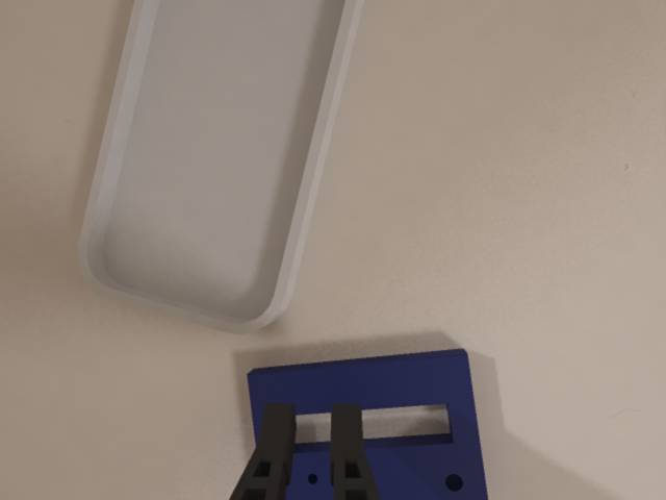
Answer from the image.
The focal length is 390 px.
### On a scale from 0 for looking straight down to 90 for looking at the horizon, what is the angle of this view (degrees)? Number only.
8

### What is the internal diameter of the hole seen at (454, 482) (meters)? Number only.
0.007

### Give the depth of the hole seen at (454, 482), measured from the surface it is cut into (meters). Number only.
0.005

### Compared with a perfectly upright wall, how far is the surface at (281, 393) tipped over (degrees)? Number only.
90

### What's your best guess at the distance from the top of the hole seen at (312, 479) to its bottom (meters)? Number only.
0.005

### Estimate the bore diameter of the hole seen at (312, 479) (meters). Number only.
0.004

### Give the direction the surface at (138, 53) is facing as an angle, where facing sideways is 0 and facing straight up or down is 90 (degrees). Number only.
0

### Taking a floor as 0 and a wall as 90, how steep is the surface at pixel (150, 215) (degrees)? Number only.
0

